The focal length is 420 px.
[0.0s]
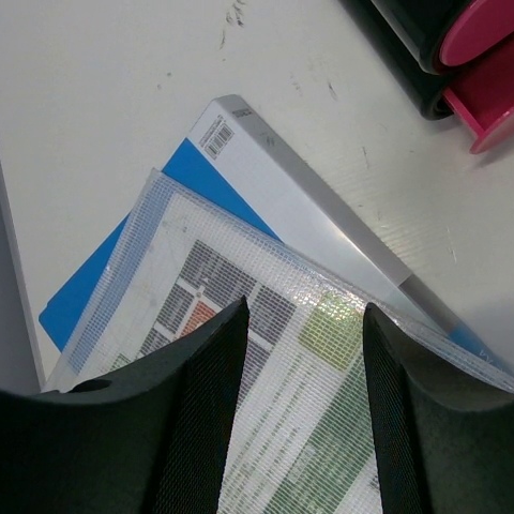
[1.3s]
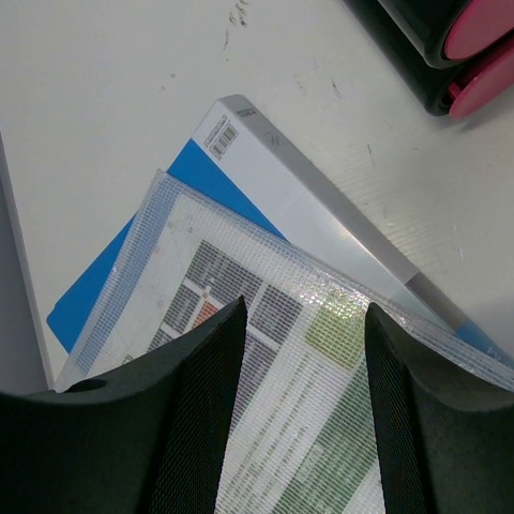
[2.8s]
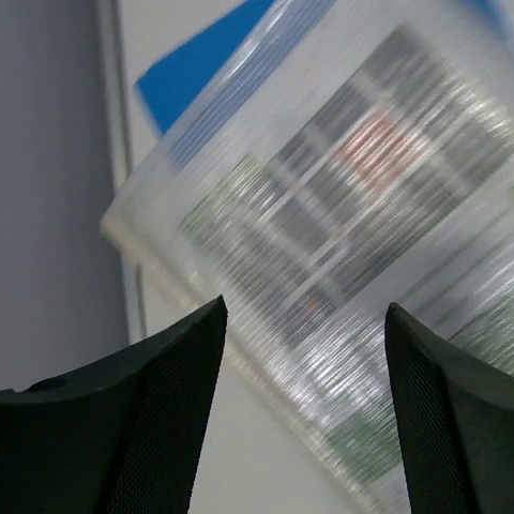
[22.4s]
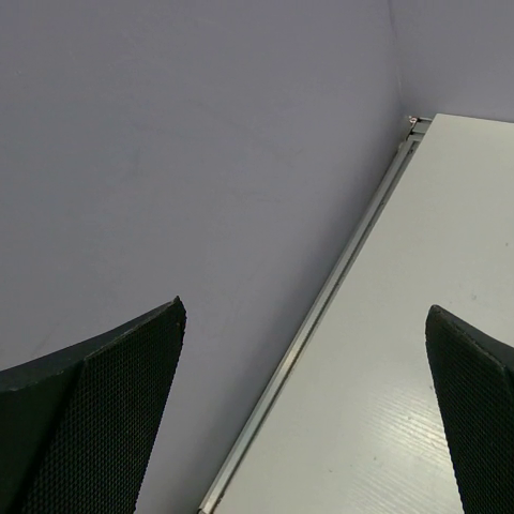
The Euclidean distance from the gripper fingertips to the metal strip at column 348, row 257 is 17 inches.
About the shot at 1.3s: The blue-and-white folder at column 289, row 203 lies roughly 6 inches from the fingertips.
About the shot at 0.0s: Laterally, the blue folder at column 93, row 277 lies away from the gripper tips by 7 inches left.
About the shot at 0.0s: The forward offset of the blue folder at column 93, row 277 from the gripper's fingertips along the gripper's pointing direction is 5 inches.
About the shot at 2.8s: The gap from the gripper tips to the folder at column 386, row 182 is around 4 inches.
